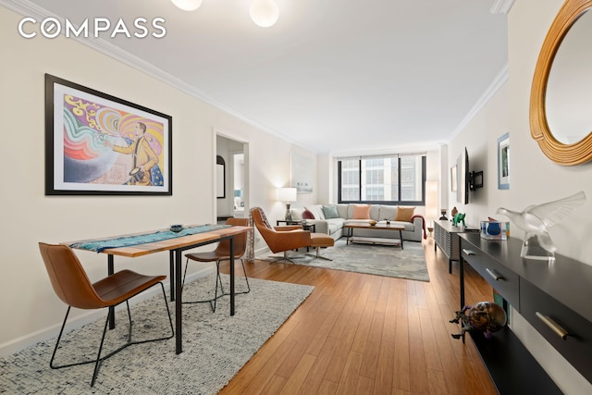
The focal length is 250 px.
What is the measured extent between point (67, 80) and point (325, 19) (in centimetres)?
213

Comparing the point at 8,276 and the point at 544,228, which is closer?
the point at 544,228

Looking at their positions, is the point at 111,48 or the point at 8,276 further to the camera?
the point at 111,48

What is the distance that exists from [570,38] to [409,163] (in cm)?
648

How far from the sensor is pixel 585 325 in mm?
637

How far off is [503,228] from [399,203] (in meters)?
5.78

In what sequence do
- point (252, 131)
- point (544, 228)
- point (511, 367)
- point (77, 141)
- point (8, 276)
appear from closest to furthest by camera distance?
point (544, 228), point (511, 367), point (8, 276), point (77, 141), point (252, 131)

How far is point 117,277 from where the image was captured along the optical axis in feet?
6.31

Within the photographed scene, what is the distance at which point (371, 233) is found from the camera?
6.29m

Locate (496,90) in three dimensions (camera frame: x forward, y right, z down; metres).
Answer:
(3.09, 2.47, -1.32)

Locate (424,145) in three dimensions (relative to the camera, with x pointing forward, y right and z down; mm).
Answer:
(6625, 3381, -1367)

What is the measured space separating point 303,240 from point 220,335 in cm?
222

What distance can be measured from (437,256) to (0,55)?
5.67m

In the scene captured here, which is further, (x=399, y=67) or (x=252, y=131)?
(x=252, y=131)

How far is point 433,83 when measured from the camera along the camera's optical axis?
3057mm

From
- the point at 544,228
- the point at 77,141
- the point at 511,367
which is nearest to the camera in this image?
the point at 544,228

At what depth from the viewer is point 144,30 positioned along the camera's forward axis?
210cm

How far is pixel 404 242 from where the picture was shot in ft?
18.9

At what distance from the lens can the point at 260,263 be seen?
13.6 feet

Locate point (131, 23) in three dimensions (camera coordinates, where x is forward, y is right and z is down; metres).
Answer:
(2.03, -1.33, -1.41)

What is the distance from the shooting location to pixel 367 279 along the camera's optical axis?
3.28 meters

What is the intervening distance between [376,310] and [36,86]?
3.37 meters

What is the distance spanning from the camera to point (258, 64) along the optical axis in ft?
8.50
